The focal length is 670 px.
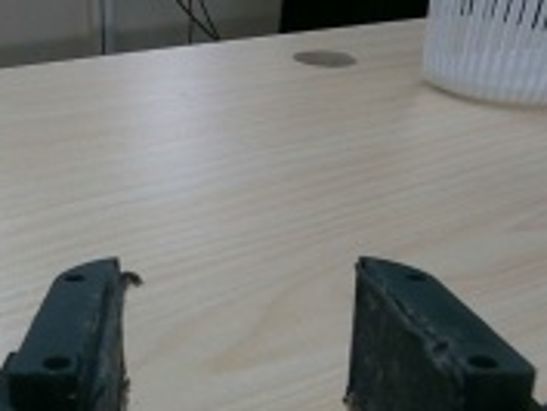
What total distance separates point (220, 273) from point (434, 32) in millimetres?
293

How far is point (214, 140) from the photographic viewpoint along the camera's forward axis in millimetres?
372

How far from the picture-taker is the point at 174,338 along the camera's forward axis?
21.1 cm

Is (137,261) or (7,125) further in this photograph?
(7,125)

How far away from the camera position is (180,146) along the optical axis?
0.358 meters

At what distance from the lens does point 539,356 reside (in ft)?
0.730

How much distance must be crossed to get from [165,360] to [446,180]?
19.7 centimetres

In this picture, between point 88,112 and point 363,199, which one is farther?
point 88,112

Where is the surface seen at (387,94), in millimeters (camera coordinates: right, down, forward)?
(75, -74, 477)

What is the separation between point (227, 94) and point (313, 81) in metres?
0.074

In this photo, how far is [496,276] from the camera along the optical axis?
0.266 metres

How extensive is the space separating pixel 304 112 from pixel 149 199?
154 millimetres

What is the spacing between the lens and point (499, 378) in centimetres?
7.2

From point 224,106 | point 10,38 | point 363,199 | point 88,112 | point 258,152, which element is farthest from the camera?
point 10,38

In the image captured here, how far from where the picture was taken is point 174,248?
0.262 m

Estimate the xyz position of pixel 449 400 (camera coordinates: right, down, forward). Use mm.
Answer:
(19, 21, 73)

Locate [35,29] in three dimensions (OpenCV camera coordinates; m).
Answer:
(-0.555, -0.410, 1.539)

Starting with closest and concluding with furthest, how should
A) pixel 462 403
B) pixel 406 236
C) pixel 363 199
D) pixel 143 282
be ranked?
pixel 462 403 < pixel 143 282 < pixel 406 236 < pixel 363 199

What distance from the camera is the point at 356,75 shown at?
1.672 ft

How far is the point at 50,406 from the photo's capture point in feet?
0.224

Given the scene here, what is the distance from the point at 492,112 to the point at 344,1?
1.170 meters

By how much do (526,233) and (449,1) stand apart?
0.208m

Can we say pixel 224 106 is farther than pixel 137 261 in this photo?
Yes
